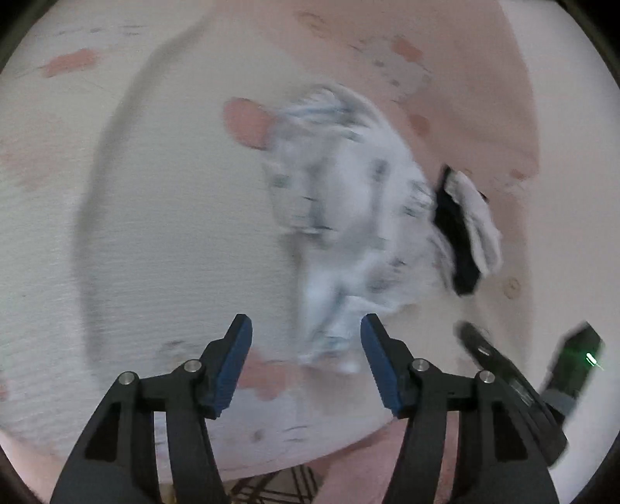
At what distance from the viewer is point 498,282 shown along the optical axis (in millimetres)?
513

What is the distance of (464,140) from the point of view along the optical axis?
0.468m

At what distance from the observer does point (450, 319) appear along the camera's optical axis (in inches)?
15.37

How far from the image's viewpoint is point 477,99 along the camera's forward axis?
353mm

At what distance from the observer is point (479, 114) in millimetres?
386

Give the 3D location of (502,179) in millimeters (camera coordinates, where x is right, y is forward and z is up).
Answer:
(584, 508, 240)

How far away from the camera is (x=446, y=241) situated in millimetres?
397

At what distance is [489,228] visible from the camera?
34.5 cm

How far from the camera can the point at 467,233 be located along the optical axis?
36.3 centimetres

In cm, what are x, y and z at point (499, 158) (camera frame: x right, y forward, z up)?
(53.9, 46.1, 28.3)

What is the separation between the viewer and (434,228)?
38.5 cm
